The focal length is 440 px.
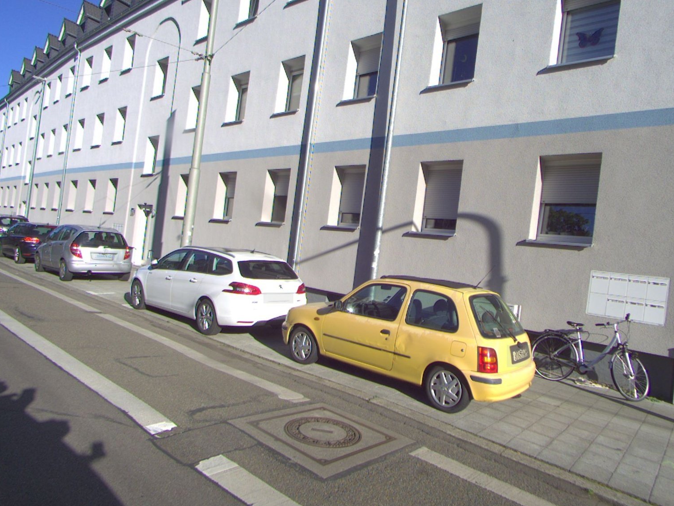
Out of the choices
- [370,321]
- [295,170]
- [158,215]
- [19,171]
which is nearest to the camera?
[370,321]

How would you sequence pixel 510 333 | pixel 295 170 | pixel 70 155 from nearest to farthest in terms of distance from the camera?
pixel 510 333 → pixel 295 170 → pixel 70 155

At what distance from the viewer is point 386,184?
32.0ft

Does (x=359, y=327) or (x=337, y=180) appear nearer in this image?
(x=359, y=327)

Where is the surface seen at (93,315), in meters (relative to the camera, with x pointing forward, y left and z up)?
(8.55, 4.54, -1.14)

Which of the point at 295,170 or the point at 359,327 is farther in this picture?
the point at 295,170

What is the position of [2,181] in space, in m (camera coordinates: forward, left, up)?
(37.73, 26.96, 5.52)

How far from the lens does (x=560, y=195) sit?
25.4 feet

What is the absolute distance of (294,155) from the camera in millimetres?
12208

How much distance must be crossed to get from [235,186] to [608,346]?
1149 centimetres

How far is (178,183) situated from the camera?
16435 mm

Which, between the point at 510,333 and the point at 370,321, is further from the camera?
the point at 370,321

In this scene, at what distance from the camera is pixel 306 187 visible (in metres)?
11.7

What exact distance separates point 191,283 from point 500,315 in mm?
5439

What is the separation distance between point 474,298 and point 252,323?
384 centimetres

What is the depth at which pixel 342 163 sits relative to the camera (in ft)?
36.0

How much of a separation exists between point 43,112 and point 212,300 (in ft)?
96.6

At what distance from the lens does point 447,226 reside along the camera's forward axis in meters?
9.46

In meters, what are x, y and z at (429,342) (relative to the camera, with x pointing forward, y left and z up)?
(5.01, -1.07, -1.00)

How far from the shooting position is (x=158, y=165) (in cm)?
1782

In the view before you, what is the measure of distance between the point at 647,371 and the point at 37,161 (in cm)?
3436

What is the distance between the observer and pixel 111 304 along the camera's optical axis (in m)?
10.1

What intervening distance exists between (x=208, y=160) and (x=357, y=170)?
637 centimetres
